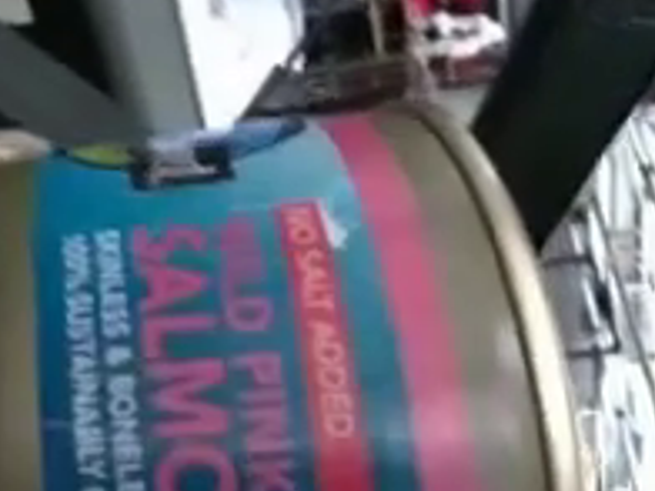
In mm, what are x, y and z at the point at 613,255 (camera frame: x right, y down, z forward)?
(1078, 53, 4342)

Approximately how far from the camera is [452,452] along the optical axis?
0.09m

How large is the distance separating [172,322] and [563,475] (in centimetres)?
3.3

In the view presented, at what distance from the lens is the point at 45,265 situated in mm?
91

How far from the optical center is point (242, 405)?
0.09 m

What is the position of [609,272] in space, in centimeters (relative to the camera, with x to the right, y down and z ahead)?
(106.0, 11.6, 431.1)

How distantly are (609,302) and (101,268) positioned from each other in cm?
435.0

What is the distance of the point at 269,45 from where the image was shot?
96.6cm

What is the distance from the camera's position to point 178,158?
104 mm

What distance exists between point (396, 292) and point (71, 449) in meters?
0.03

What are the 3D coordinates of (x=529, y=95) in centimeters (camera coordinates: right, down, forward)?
(6.1, -4.6, 35.5)

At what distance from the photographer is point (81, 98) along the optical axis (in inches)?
17.59

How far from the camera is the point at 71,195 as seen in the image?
9.8cm

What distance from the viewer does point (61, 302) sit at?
0.09 metres

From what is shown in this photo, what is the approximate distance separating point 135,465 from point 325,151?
1.46 inches

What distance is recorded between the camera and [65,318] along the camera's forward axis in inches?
3.44

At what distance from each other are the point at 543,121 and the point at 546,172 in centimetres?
2.4
